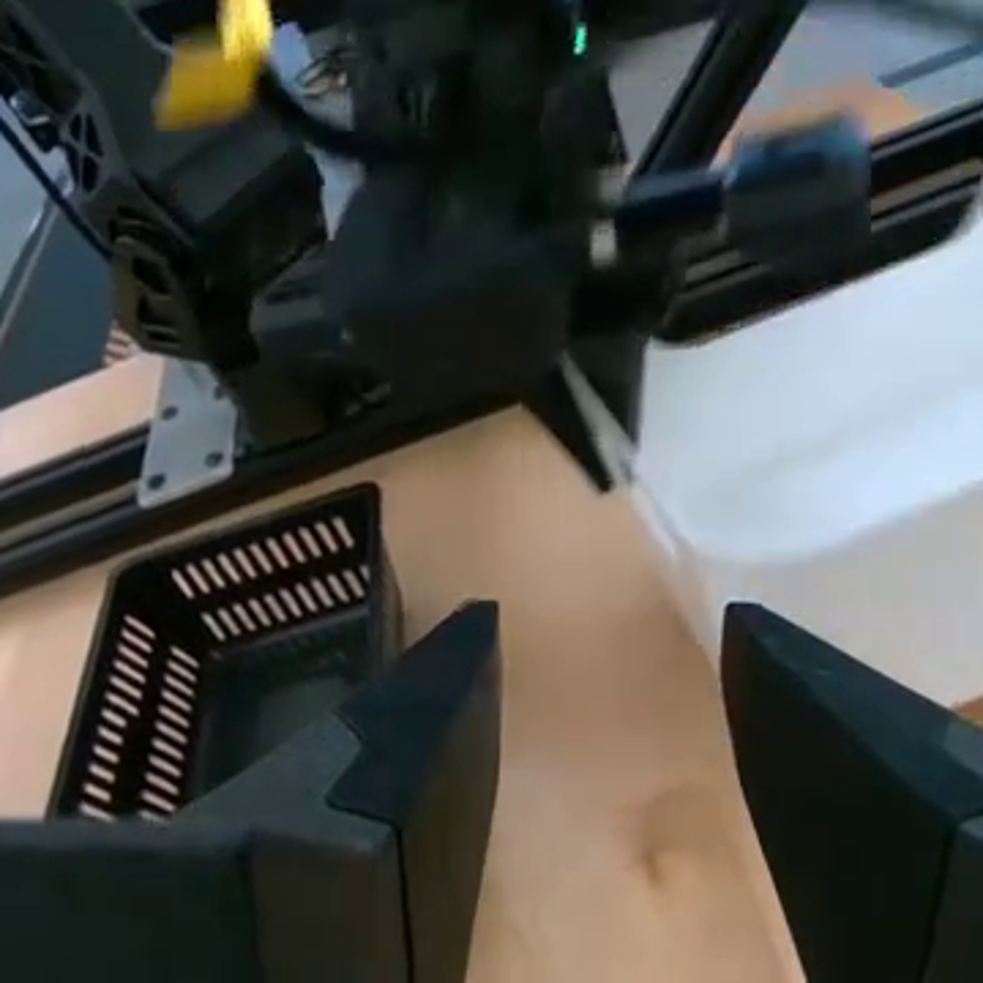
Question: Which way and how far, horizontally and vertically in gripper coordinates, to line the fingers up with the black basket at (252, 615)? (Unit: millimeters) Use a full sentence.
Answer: To line the gripper up with the black basket at (252, 615) in its own frame, it should move 124 mm left and 113 mm down.

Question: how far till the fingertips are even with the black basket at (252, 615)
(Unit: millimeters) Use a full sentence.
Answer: Along where the gripper points, the separation between its tips and the black basket is 227 mm.

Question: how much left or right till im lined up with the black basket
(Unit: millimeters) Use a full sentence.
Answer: Relative to the jaws, the side-to-side position of the black basket is 124 mm left.

